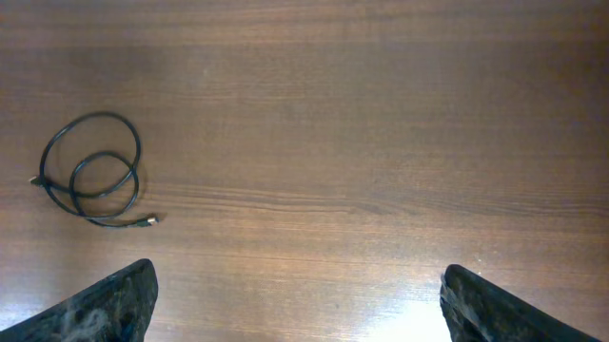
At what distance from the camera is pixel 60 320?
6.3 cm

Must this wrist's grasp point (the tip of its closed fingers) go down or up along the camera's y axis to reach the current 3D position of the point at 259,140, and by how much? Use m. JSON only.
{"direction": "up", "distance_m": 0.082}

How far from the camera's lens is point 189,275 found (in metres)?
0.472

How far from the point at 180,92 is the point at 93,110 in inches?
5.94

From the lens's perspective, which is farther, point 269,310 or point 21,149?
point 21,149

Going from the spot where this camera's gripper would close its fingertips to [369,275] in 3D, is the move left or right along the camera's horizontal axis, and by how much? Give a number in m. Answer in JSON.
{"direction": "right", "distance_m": 0.101}

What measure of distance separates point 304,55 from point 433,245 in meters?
0.360

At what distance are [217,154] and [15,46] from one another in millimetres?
416

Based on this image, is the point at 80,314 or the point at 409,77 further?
the point at 409,77

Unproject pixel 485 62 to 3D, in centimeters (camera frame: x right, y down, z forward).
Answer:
(29.3, -17.2, 48.8)

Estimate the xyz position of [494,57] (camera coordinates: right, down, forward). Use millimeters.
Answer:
(307, -179, 488)

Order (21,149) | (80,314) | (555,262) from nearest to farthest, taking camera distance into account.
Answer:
(80,314), (555,262), (21,149)

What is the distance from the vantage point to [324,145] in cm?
48.5

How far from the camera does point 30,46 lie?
535 millimetres

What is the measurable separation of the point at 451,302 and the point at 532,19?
0.591 meters

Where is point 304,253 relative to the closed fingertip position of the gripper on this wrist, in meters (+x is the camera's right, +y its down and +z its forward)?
(0.005, 0.092, 0.372)

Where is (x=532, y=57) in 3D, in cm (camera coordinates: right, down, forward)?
(36.6, -17.8, 48.5)

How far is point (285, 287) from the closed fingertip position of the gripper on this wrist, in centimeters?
39.5

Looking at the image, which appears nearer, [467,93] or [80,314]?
[80,314]

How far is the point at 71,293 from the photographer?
479mm

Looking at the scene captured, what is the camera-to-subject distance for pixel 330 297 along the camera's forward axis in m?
0.457

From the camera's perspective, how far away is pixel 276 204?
1.569 feet

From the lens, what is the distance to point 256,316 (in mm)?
460

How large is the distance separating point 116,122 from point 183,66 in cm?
14.4

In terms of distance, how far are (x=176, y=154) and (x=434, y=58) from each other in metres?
0.442

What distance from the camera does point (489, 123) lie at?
476 millimetres

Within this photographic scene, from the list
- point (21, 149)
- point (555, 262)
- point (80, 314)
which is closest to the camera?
point (80, 314)
